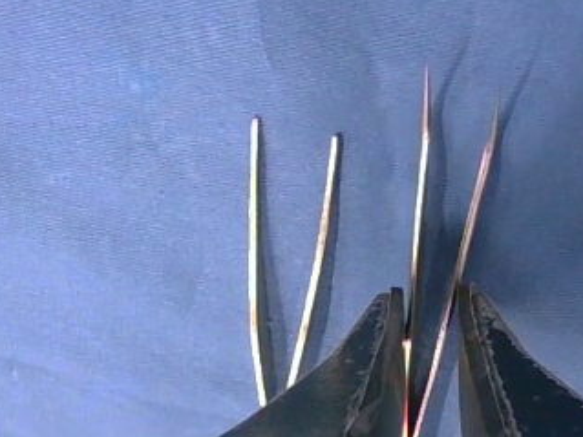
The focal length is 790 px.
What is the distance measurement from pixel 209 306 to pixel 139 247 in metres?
0.019

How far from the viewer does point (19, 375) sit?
20.6cm

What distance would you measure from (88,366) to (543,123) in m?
0.124

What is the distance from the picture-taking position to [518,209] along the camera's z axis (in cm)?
13.8

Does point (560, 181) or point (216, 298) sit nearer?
point (560, 181)

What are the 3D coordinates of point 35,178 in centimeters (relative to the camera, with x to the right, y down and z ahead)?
(-5.0, -0.8, 16.9)

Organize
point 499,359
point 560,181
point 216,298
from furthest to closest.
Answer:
point 216,298 > point 560,181 > point 499,359

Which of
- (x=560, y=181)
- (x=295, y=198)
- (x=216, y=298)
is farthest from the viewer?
(x=216, y=298)

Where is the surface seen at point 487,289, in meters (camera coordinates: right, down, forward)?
(0.038, 0.014, 0.149)

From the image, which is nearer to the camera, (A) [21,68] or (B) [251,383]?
(A) [21,68]

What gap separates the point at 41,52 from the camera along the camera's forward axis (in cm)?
15.2

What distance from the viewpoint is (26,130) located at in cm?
16.3

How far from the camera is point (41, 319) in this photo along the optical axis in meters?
0.193

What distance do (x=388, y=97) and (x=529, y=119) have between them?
0.024 m

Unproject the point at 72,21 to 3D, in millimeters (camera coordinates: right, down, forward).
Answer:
(-37, -34, 146)

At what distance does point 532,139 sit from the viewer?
0.129 m

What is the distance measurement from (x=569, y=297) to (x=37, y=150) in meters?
0.107

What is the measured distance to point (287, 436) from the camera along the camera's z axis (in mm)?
82

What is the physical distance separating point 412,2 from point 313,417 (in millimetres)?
69

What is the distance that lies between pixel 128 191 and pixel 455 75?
2.78 inches

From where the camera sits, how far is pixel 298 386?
0.098m

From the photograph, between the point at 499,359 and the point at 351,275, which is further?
the point at 351,275

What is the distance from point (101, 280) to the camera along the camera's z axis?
0.180m
